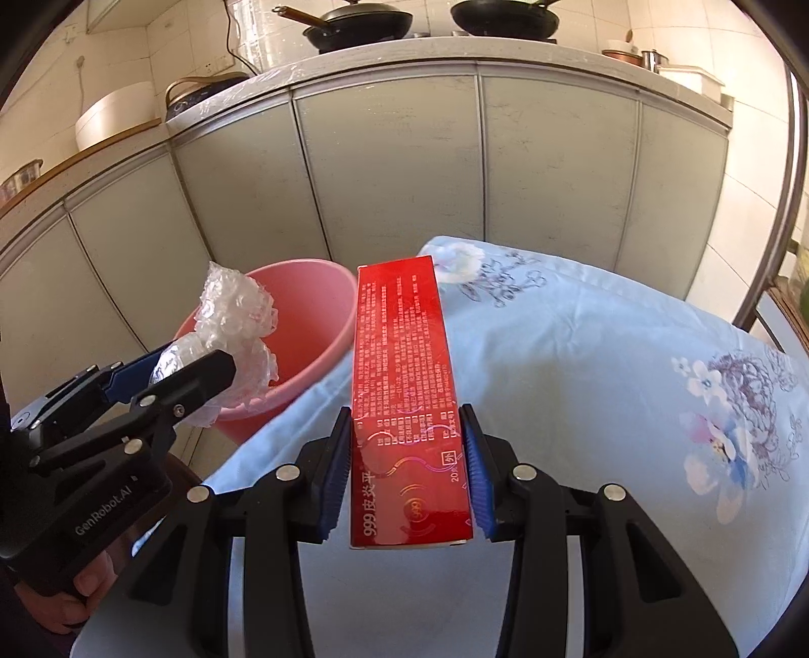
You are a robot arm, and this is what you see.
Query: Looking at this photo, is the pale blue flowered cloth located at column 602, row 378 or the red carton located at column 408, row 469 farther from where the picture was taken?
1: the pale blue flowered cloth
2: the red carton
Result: 1
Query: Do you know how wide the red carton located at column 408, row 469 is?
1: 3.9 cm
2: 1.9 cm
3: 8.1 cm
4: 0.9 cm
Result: 1
